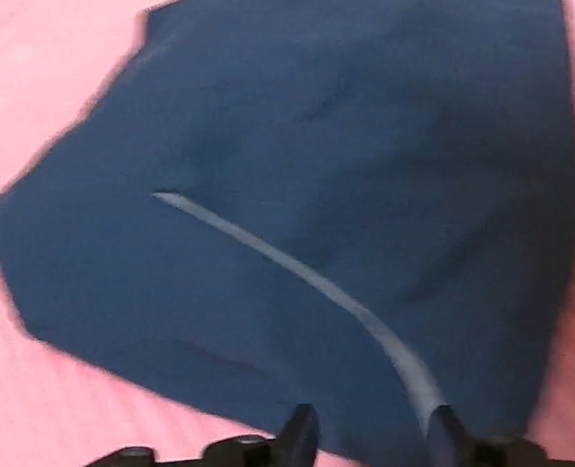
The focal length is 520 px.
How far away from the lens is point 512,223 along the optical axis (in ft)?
0.934

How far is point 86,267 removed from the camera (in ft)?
1.040

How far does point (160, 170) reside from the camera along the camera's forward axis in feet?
1.088

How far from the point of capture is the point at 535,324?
0.261 metres

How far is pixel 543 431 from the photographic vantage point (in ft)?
0.815

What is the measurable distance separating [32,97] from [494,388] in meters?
0.458

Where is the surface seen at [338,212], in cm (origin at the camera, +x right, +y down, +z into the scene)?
(2.9, -1.2, 29.9)

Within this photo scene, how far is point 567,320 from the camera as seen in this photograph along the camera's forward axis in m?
0.276

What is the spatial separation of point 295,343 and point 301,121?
0.142 metres

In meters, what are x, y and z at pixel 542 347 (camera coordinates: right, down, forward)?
(0.138, 0.061, 0.257)

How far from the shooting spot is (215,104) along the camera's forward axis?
1.135ft

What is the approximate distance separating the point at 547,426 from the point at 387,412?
9.4cm

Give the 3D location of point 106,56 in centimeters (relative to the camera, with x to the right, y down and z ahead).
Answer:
(-17.4, -16.8, 45.5)

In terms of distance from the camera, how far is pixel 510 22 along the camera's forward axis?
35.8cm

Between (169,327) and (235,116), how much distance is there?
14.2 centimetres

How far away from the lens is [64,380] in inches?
12.39

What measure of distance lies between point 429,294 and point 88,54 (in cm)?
39.0

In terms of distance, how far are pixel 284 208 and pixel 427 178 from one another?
8.6cm
